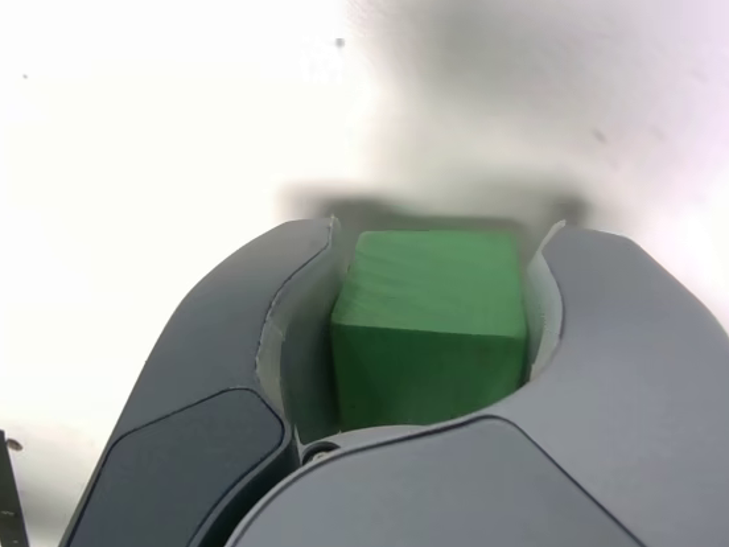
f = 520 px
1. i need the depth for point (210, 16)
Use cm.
Around 13.2 centimetres.
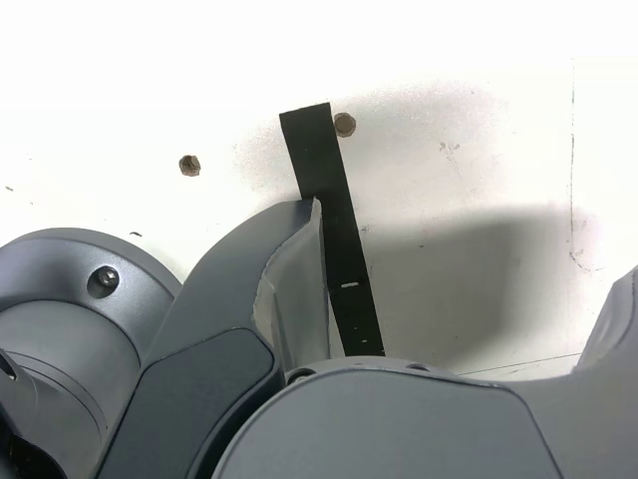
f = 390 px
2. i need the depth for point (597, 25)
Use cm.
Around 13.6 centimetres.
